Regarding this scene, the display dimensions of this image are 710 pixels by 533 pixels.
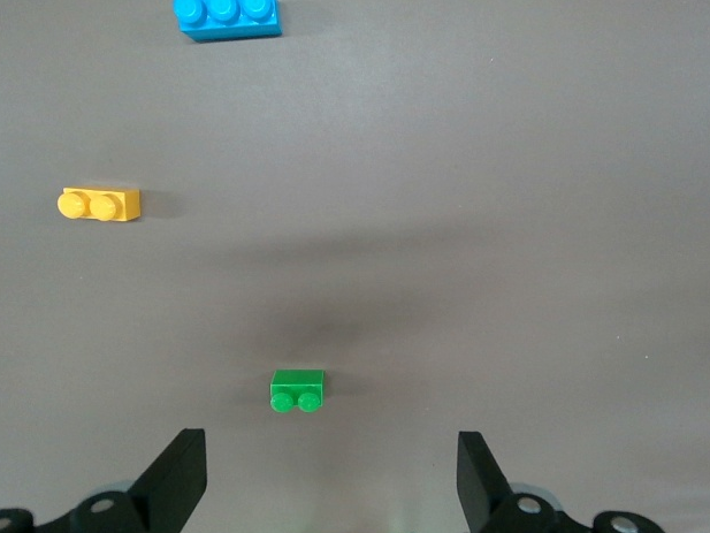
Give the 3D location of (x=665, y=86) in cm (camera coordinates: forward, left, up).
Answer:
(49.9, -35.1, 20.3)

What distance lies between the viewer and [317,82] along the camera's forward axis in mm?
486

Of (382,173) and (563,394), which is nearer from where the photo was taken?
(382,173)

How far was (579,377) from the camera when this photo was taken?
0.589 m

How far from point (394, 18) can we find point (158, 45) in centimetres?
25.0

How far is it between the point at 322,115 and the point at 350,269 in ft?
0.588

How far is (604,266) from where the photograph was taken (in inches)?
21.66

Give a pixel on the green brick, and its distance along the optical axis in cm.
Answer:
[298,391], 54.5 cm

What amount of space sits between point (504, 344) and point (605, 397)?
171mm

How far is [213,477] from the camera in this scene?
60.9cm

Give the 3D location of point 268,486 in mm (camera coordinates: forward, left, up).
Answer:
(616, 121, -307)

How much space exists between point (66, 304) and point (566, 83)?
2.096 ft

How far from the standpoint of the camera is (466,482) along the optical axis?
141mm

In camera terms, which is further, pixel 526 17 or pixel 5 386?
pixel 5 386

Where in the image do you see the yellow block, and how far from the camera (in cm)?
[100, 205], 45.9 cm

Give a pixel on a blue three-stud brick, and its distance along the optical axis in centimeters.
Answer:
(228, 12), 41.9 centimeters

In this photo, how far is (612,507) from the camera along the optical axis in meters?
0.647

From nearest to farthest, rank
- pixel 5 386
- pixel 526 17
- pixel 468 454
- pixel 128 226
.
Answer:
pixel 468 454 → pixel 526 17 → pixel 128 226 → pixel 5 386

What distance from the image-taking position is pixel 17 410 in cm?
57.2

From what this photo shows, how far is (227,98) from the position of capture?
19.20 inches
